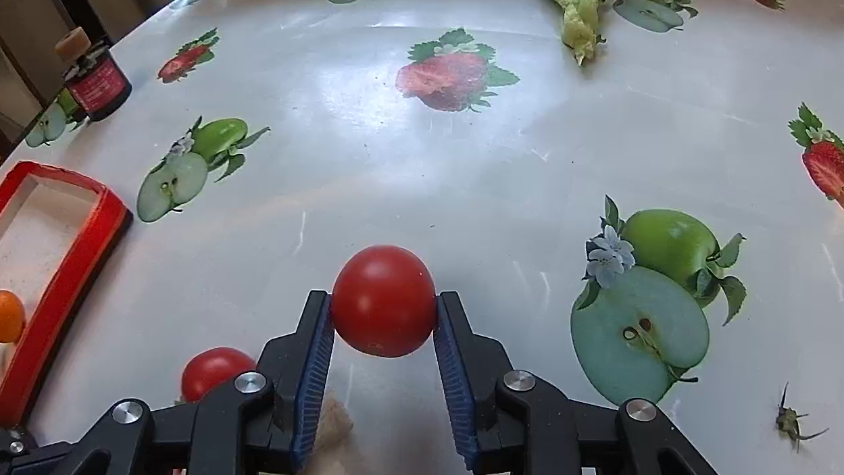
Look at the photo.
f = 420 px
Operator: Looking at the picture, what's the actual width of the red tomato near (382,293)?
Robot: Somewhere near 29 mm.
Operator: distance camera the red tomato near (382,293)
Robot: It's 109 mm away.
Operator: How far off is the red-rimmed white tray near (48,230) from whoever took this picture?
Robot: About 248 mm from the camera.
